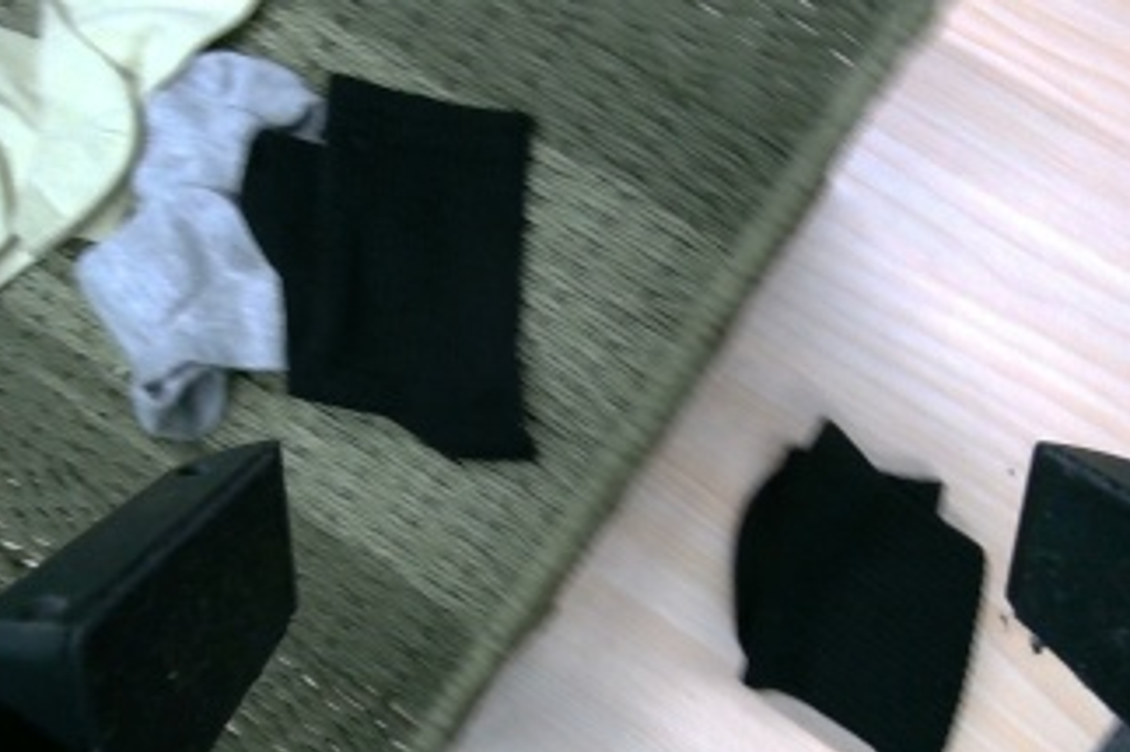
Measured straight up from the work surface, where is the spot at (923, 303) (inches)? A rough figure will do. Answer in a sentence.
The spot at (923, 303) is 0 inches above the work surface.
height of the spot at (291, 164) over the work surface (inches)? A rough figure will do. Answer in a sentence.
Measured up from the work surface, the spot at (291, 164) is at 2 inches.
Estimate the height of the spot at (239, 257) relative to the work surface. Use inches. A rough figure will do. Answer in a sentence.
Relative to the work surface, the height of the spot at (239, 257) is 1 inch.
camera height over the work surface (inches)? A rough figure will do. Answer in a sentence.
The camera is 11 inches above the work surface.
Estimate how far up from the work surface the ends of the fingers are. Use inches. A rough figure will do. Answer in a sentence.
The tool tip's height over the work surface is 6 inches.
